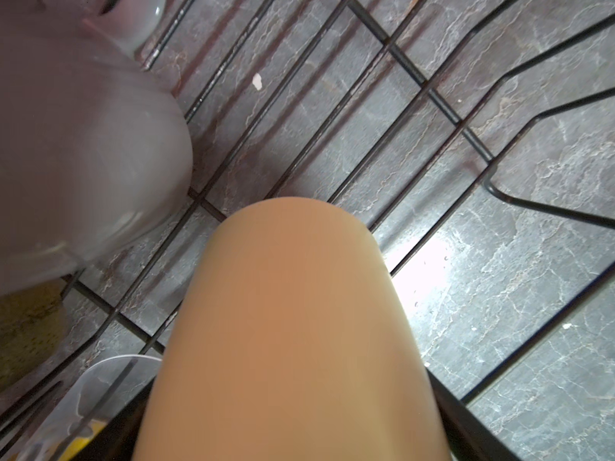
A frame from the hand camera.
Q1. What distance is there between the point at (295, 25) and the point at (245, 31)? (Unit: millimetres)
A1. 26 mm

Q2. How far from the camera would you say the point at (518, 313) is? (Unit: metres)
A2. 0.183 m

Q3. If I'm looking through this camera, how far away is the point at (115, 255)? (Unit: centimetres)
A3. 15.3 cm

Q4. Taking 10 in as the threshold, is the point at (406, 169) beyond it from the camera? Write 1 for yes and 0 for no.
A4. 0

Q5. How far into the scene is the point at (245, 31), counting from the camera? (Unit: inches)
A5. 5.2 in

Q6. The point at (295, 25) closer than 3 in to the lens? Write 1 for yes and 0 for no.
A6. 0

